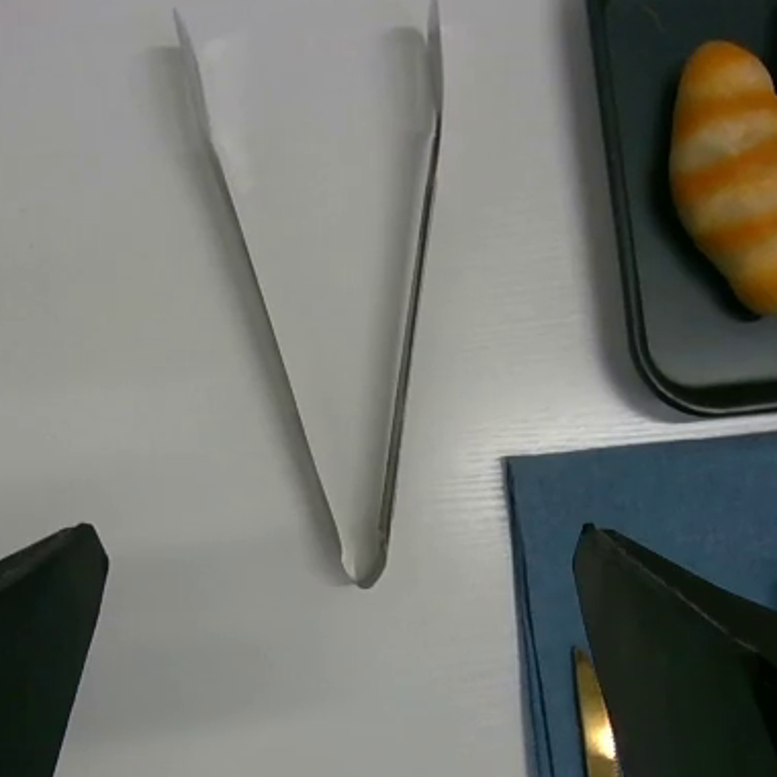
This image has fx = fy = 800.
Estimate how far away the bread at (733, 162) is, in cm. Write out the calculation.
True span ≈ 12.8 cm
Opposite edges: (701, 47), (775, 312)
Span in the image = √((775 - 701)² + (312 - 47)²) = 275 px
Depth = focal length · true span / span in the image = 800 · 12.8 / 275 = 37.2 cm
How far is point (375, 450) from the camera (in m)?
0.375
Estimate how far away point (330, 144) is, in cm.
38.3
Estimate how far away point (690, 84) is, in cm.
36.9
